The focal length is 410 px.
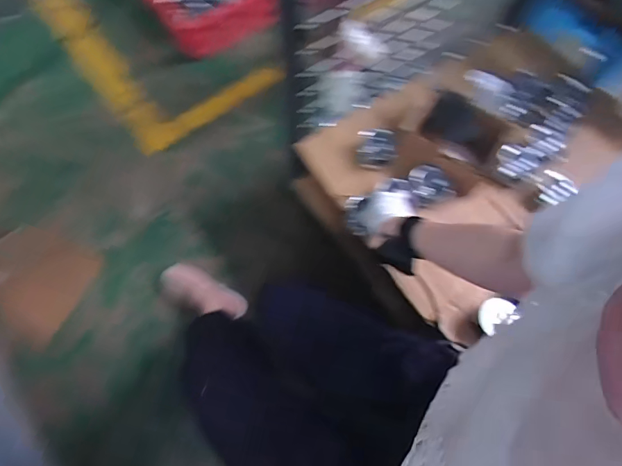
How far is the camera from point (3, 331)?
919 millimetres

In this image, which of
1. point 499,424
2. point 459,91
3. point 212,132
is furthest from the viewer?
point 212,132

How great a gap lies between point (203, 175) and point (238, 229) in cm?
20.4

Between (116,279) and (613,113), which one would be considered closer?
(613,113)

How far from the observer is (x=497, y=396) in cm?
29.6

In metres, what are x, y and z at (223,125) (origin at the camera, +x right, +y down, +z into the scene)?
(-0.276, -0.340, 1.293)

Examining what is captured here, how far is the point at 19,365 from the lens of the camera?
3.041ft

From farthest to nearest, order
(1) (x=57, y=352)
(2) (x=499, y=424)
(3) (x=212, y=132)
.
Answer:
1. (3) (x=212, y=132)
2. (1) (x=57, y=352)
3. (2) (x=499, y=424)

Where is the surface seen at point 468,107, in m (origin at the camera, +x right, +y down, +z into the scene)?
(0.319, -0.256, 0.828)

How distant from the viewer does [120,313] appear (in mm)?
1034

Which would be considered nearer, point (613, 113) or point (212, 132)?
point (613, 113)

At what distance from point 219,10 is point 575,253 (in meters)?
1.32

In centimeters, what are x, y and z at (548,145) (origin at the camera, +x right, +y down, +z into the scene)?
(48.9, -18.1, 84.0)

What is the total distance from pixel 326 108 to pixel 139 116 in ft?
2.47

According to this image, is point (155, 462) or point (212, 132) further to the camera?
point (212, 132)

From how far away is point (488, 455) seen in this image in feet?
0.89

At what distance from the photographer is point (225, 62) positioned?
4.520 ft

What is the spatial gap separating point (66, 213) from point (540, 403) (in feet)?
4.04

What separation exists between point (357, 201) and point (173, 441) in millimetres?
750

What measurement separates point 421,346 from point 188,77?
1.21 m

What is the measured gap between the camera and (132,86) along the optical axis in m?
1.34

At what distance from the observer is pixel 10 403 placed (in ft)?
2.94

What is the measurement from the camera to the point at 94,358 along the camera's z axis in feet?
3.32
